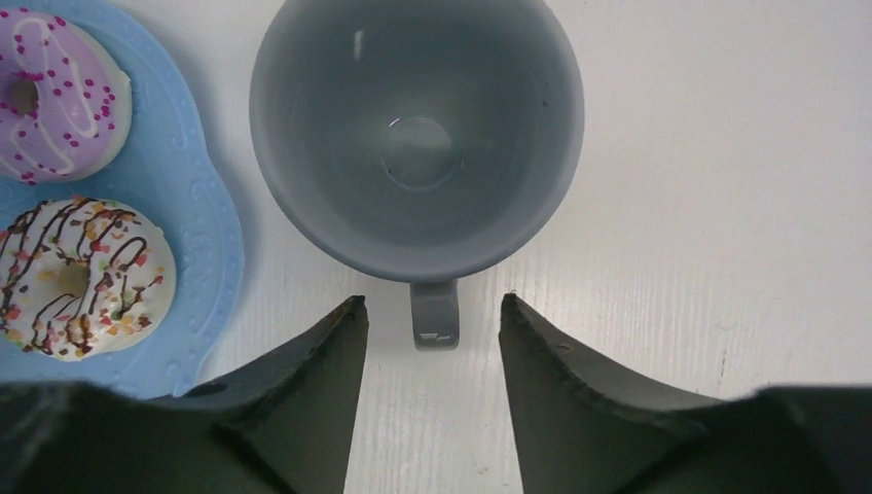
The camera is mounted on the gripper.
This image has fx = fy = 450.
Turning the image 90 degrees counterclockwise, in which half would the purple donut at <51, 93> land, bottom or top?
Bottom
To drag the purple donut at <51, 93> toward the centre of the photo, which way should it be pulled, left or right?
Right
